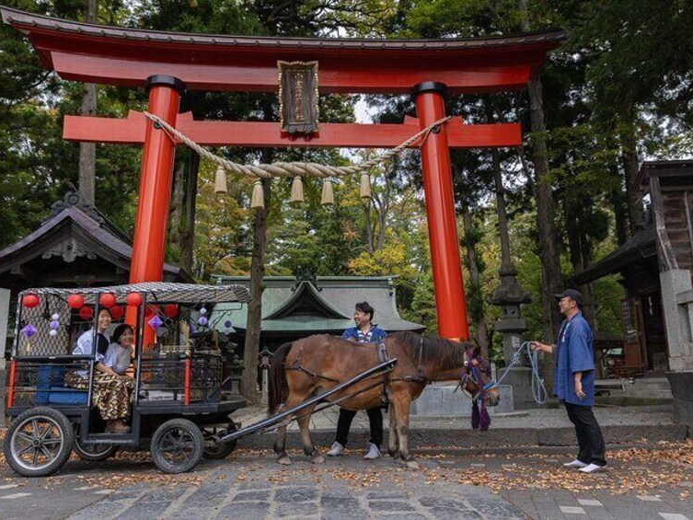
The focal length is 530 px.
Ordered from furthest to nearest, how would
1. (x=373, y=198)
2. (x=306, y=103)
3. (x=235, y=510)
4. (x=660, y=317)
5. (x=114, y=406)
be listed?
1. (x=373, y=198)
2. (x=660, y=317)
3. (x=306, y=103)
4. (x=114, y=406)
5. (x=235, y=510)

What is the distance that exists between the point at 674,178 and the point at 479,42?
431 centimetres

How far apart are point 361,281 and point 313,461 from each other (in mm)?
18348

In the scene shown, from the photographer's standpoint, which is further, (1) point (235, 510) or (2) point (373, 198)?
(2) point (373, 198)

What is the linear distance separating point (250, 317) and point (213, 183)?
13.4 meters

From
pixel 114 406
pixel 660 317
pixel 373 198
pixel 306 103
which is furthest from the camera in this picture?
pixel 373 198

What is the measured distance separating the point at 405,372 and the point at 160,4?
13.1 m

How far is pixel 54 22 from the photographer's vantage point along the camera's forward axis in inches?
374

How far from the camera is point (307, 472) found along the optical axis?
575cm

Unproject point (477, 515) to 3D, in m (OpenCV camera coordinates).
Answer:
(0.96, 1.88, 3.88)

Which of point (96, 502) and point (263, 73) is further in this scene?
point (263, 73)

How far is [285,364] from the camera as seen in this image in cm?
677

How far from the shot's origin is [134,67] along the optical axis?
10.1 metres

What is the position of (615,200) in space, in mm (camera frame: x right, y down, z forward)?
(9909, -2204, 19283)

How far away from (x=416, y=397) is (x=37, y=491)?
421 centimetres

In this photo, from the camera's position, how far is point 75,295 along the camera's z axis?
6.45 metres

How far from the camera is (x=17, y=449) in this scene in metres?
6.15

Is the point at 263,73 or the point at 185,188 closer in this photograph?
the point at 263,73

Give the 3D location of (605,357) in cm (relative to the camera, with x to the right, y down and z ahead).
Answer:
(1074, 405, 2173)

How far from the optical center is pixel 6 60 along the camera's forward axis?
13.3 meters

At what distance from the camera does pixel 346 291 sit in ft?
81.1

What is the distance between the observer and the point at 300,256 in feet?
104

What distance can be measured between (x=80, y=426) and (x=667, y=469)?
6.65m
